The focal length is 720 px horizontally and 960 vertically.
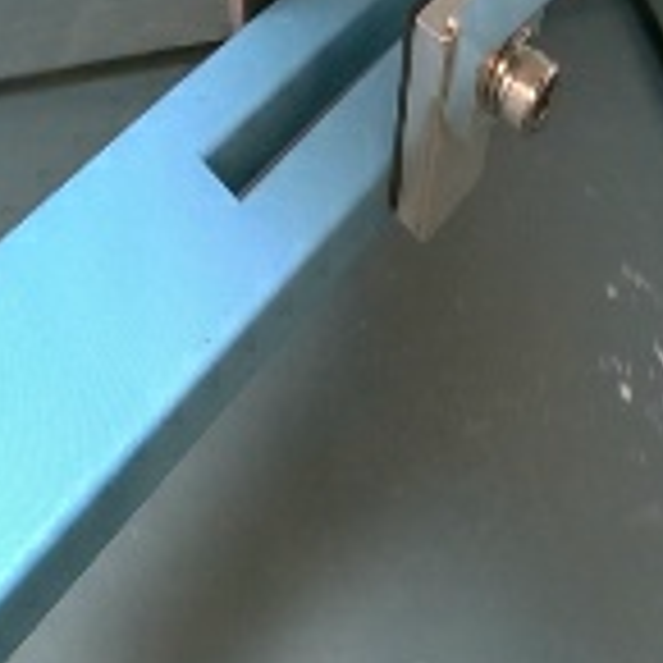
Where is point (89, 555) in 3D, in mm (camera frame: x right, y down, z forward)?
(-39, 27, 116)

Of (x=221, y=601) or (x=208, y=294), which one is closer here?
(x=208, y=294)

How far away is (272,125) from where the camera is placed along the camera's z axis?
14.5cm

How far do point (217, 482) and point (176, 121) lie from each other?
0.100 metres

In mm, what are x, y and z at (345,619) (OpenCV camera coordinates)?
(4, 58, 198)

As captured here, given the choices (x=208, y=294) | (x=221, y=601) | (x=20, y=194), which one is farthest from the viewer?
(x=20, y=194)

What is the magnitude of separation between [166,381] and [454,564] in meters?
0.114

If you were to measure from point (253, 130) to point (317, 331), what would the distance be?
9.6cm

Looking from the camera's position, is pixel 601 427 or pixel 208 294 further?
pixel 601 427

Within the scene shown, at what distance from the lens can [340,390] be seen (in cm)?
22.4

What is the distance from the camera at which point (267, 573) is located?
204 mm

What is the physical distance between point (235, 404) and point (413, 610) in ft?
0.228

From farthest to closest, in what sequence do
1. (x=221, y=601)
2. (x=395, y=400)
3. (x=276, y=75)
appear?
1. (x=395, y=400)
2. (x=221, y=601)
3. (x=276, y=75)

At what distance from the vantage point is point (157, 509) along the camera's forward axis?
21.1cm

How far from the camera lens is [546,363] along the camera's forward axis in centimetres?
22.6

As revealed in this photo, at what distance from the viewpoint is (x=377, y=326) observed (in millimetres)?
232

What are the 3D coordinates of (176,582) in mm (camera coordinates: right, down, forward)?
(-43, 52, 203)

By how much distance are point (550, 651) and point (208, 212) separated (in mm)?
130

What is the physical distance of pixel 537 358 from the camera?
22.7cm

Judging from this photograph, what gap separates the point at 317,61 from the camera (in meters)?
0.147

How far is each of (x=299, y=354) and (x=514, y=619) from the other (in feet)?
0.280

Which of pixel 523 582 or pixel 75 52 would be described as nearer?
pixel 523 582

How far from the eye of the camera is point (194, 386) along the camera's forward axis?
118mm
